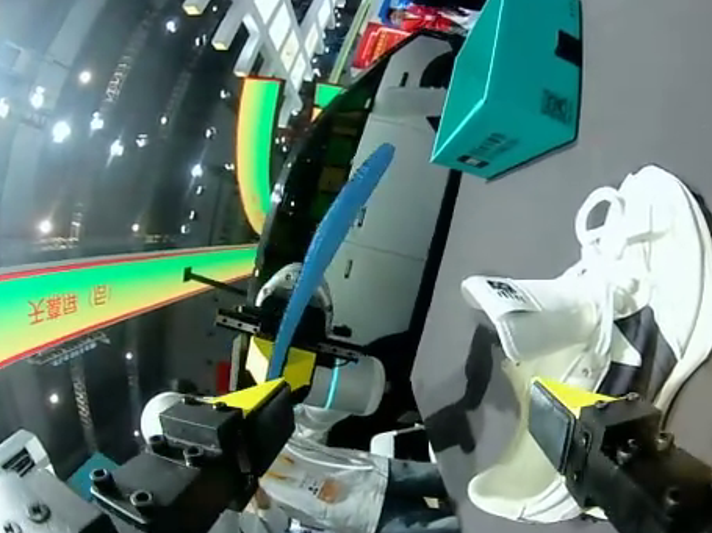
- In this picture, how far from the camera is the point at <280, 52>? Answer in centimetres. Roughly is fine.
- The point at <280, 52> sits about 635 cm away.
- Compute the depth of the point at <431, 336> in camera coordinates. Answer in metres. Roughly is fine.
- The point at <431, 336> sits about 0.91 m away.
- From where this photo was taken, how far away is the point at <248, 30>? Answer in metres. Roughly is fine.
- It's 5.58 m away.
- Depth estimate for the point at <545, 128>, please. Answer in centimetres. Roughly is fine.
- The depth is 36 cm.
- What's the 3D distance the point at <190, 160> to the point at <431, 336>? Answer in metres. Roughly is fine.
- My estimate is 6.46 m.
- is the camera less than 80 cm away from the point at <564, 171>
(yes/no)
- Yes.
